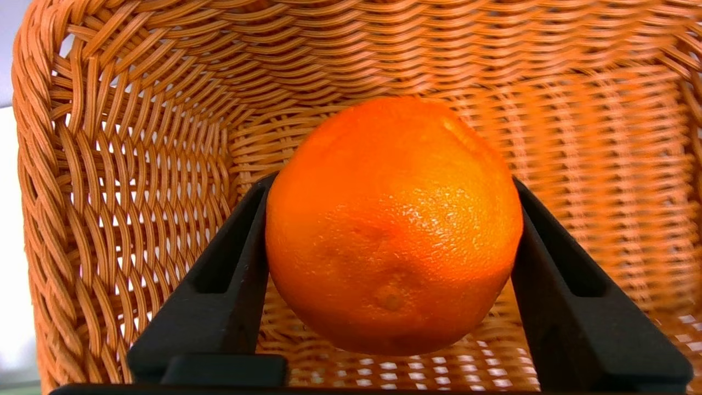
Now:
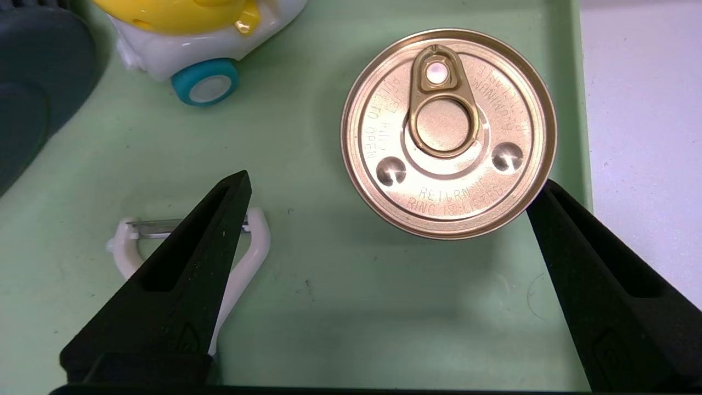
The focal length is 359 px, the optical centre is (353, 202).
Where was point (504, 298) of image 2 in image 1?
out of view
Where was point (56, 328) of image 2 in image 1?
out of view
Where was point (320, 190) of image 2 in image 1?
out of view
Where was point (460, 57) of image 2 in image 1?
out of view
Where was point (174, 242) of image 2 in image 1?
on the gripper
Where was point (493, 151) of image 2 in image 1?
out of view
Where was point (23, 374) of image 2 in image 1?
out of view
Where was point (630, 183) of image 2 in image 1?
out of view
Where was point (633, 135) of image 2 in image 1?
out of view
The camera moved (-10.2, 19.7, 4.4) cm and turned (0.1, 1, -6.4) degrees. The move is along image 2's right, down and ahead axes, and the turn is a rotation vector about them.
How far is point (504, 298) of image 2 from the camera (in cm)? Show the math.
In image 1: out of view, so can't triangulate
Estimated depth ≈ 14.8 cm
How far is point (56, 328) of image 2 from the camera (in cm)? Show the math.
In image 1: out of view, so can't triangulate
Estimated depth ≈ 15.8 cm
